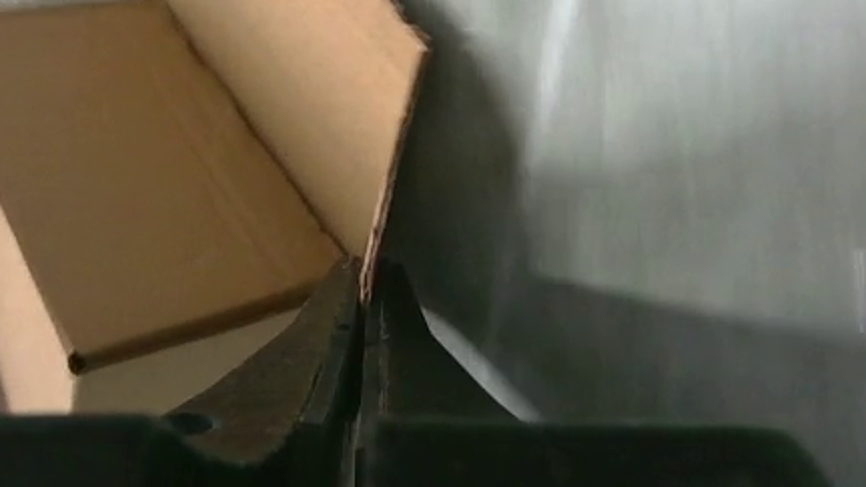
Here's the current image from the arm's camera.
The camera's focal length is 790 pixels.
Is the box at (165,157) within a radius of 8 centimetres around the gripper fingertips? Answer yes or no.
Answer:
Yes
